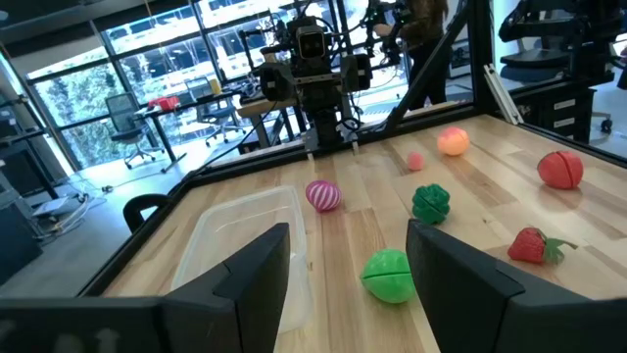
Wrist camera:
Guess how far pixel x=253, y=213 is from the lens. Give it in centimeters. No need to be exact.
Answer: ~42 cm
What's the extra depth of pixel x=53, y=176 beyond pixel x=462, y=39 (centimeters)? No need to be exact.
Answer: ~343 cm
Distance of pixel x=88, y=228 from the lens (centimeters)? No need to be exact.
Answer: ~303 cm
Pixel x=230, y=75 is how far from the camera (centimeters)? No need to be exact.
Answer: ~417 cm
